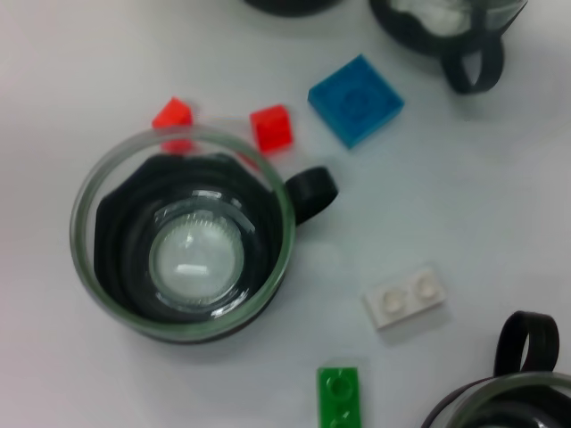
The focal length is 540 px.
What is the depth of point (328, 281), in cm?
22.8
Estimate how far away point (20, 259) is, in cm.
22.3
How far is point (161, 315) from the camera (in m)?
0.209
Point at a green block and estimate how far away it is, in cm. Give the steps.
Position in the image: (337, 383)
Edge pixels: (319, 399), (358, 397)
Span in the image = √((358 − 319)² + (399 − 397)²) = 39 px
Physical span ≈ 1.5 cm
Distance = focal length × physical span ÷ span in the image = 540 × 1.5 ÷ 39 = 20.8 cm
